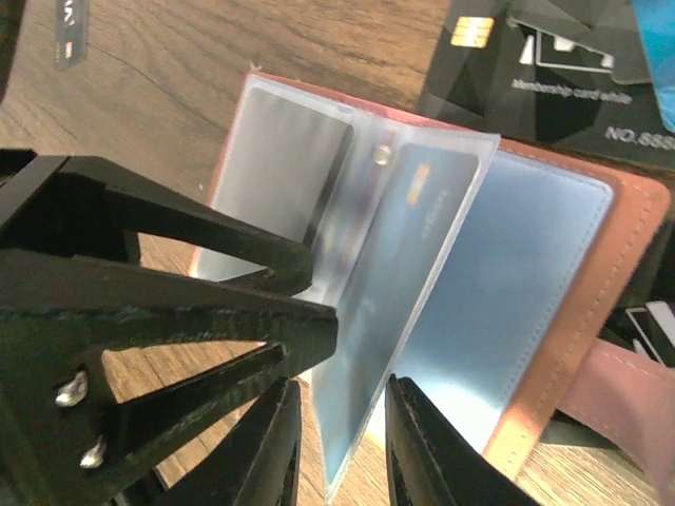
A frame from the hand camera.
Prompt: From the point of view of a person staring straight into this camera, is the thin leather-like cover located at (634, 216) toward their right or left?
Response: Left

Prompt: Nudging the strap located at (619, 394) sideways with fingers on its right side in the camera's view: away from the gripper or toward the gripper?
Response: Toward the gripper

